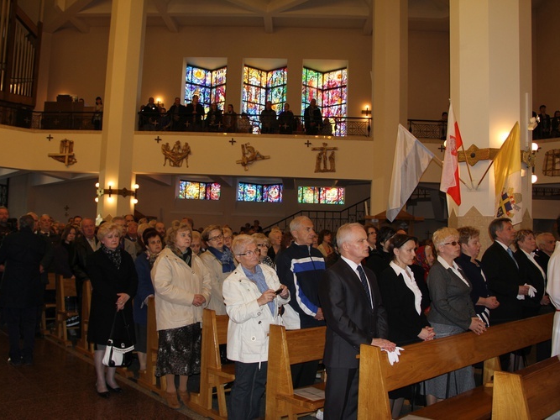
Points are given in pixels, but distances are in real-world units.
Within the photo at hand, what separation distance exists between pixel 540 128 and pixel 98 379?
1229 cm

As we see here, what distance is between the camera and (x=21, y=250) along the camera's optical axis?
5.58 meters

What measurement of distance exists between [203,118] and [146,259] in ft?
37.2

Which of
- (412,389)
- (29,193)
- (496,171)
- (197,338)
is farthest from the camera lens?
(29,193)

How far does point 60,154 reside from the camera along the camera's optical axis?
13.9 meters

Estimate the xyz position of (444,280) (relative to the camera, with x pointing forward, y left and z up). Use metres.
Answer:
(3.82, -1.21, -0.51)

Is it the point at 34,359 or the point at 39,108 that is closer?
the point at 34,359

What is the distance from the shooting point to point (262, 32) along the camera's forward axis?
18398 millimetres

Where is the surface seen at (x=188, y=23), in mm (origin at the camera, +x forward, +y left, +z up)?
(18177, 3226, 6584)

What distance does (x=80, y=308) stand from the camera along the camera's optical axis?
6795 millimetres

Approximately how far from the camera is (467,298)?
12.7 feet

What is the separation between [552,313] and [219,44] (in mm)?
16021

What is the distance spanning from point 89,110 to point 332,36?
8.75 m

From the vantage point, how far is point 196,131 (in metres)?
13.9

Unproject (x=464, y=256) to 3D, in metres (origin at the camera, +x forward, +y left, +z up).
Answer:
(4.63, -1.64, -0.41)

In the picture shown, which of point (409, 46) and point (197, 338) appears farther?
point (409, 46)

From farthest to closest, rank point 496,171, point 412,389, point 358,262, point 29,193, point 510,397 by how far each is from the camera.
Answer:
point 29,193, point 496,171, point 412,389, point 358,262, point 510,397

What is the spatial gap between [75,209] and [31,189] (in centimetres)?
157

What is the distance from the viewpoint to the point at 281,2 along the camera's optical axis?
1655 centimetres

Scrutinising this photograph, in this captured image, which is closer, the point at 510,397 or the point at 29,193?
the point at 510,397

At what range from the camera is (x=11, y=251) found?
556cm

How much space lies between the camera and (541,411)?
2558 mm

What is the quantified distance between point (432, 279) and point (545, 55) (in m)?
15.4
